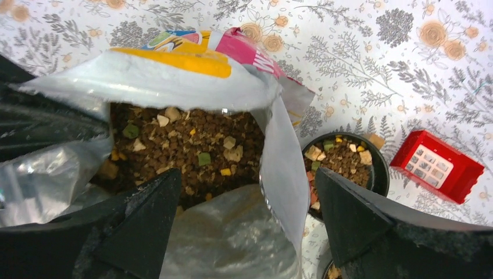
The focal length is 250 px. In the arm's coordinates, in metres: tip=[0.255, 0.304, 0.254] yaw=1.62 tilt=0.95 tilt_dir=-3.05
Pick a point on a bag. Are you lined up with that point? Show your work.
Bag: pixel (142, 78)
Going straight down, the gripper lands at: (255, 167)
Gap right in the picture ~ -0.050 m
Gap up in the picture ~ 0.048 m
Picture right, in the arm's axes = (cos(yaw), sin(yaw)) = (cos(1.62), sin(1.62)) = (-0.049, 0.999)
Picture up, in the arm's axes = (-sin(yaw), cos(yaw)) = (-0.999, -0.049)
Move = gap right * picture right + gap up * picture up = -0.050 * (-0.049, 0.999) + 0.048 * (-0.999, -0.049) = (-0.046, -0.052) m
Target = tip + move = (0.255, 0.304) + (-0.046, -0.052) = (0.209, 0.252) m
Length of the move = sqrt((-0.046)**2 + (-0.052)**2) = 0.069 m
Lined up (within 0.02 m)? 0.069 >= 0.02, so no
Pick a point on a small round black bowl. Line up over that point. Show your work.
Small round black bowl: pixel (379, 180)
Going straight down, the gripper lands at: (255, 167)
Gap right in the picture ~ 0.173 m
Gap up in the picture ~ -0.021 m
Picture right, in the arm's axes = (cos(yaw), sin(yaw)) = (cos(1.62), sin(1.62)) = (-0.049, 0.999)
Picture up, in the arm's axes = (-sin(yaw), cos(yaw)) = (-0.999, -0.049)
Move = gap right * picture right + gap up * picture up = 0.173 * (-0.049, 0.999) + (-0.021) * (-0.999, -0.049) = (0.013, 0.174) m
Target = tip + move = (0.255, 0.304) + (0.013, 0.174) = (0.268, 0.478) m
Length of the move = sqrt(0.013**2 + 0.174**2) = 0.174 m
Lined up already (within 0.02 m)? 0.174 >= 0.02, so no
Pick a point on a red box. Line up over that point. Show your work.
Red box: pixel (428, 161)
Going straight down, the gripper lands at: (255, 167)
Gap right in the picture ~ 0.263 m
Gap up in the picture ~ 0.006 m
Picture right, in the arm's axes = (cos(yaw), sin(yaw)) = (cos(1.62), sin(1.62)) = (-0.049, 0.999)
Picture up, in the arm's axes = (-sin(yaw), cos(yaw)) = (-0.999, -0.049)
Move = gap right * picture right + gap up * picture up = 0.263 * (-0.049, 0.999) + 0.006 * (-0.999, -0.049) = (-0.019, 0.262) m
Target = tip + move = (0.255, 0.304) + (-0.019, 0.262) = (0.236, 0.566) m
Length of the move = sqrt((-0.019)**2 + 0.262**2) = 0.263 m
Lined up already (within 0.02 m)? 0.263 >= 0.02, so no
